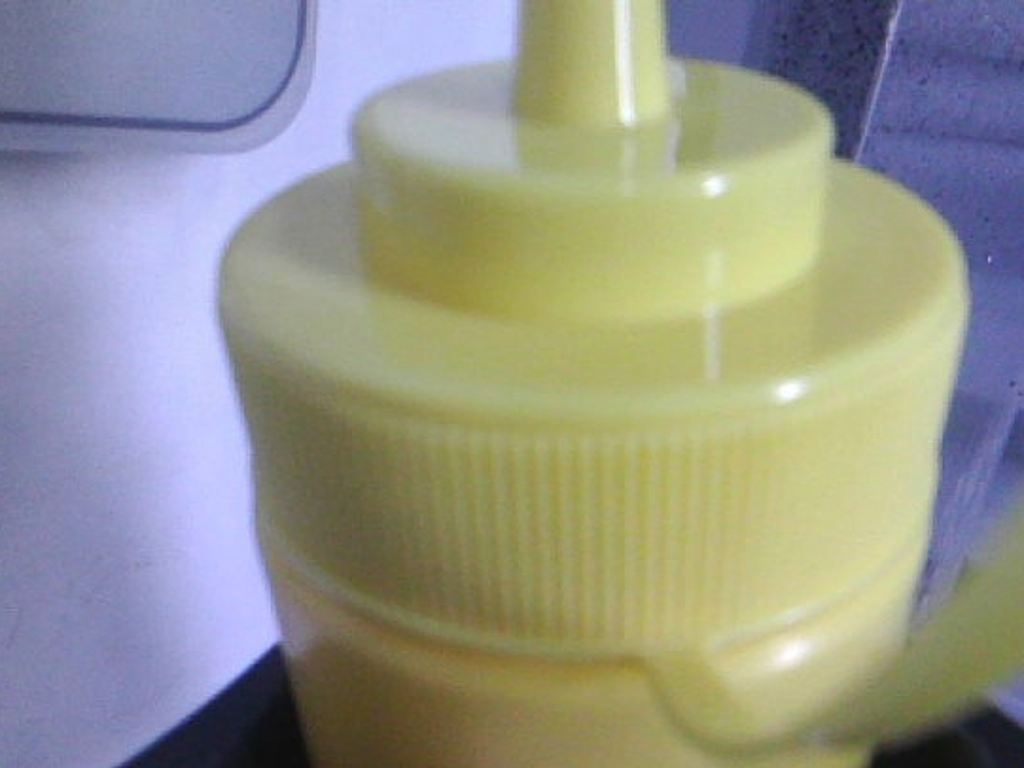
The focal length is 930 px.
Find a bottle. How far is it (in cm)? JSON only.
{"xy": [597, 354], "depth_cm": 6.2}
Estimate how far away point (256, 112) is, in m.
0.180
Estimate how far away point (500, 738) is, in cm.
7.0
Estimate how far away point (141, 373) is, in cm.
22.2
